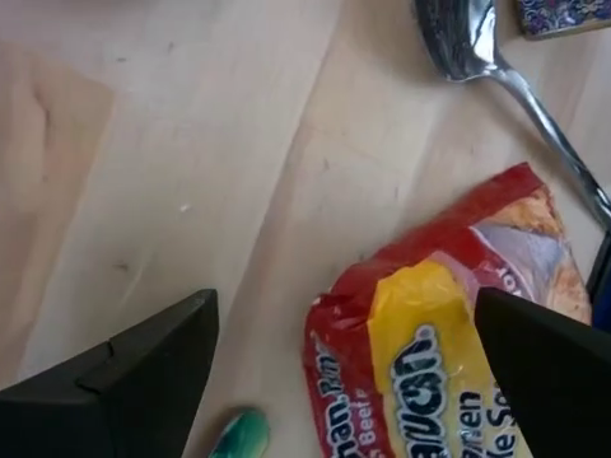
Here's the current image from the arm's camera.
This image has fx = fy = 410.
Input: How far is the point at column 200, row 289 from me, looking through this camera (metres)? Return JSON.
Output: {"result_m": 0.102}
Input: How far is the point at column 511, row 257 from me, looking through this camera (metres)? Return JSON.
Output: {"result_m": 0.117}
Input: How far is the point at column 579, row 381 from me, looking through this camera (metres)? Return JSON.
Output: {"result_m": 0.071}
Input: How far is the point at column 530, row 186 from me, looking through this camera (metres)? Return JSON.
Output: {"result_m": 0.140}
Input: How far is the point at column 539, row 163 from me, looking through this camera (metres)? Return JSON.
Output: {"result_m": 0.162}
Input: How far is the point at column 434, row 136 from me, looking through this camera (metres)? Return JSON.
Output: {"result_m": 0.130}
